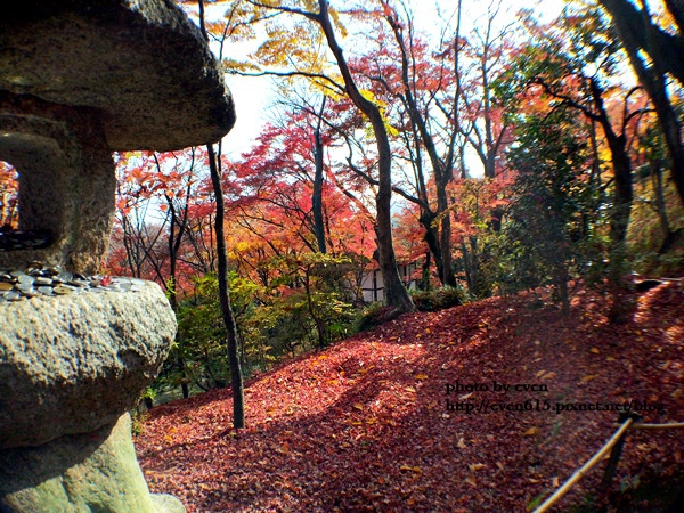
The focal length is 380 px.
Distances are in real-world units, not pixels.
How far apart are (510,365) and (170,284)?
5.25m

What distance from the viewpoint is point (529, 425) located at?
10.9 feet

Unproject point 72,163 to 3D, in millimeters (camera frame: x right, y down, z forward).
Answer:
(-1581, -545, 2217)

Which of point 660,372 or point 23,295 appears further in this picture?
point 660,372

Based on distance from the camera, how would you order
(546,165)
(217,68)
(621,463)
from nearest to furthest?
(217,68), (621,463), (546,165)

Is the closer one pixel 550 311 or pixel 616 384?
pixel 616 384

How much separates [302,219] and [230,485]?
10.6 m

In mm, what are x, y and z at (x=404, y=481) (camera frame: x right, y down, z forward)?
(499, 1810, 3039)

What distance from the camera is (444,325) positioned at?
20.3ft

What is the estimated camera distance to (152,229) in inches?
424

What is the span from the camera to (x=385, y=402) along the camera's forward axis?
4191mm

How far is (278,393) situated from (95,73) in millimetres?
4313

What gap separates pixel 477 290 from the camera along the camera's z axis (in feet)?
26.8

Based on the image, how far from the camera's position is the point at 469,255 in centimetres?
1406

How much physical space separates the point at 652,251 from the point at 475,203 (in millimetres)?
4852

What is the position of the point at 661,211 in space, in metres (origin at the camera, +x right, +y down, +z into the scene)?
(4.28, -0.60, 5.06)

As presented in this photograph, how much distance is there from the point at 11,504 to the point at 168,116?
217 centimetres

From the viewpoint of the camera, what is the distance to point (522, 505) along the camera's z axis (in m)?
2.59

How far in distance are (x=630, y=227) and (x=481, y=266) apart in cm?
226

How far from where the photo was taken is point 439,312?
6.95 meters

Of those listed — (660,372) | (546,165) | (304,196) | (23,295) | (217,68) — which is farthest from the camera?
(304,196)

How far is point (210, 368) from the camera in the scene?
711 cm

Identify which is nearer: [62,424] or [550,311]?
[62,424]
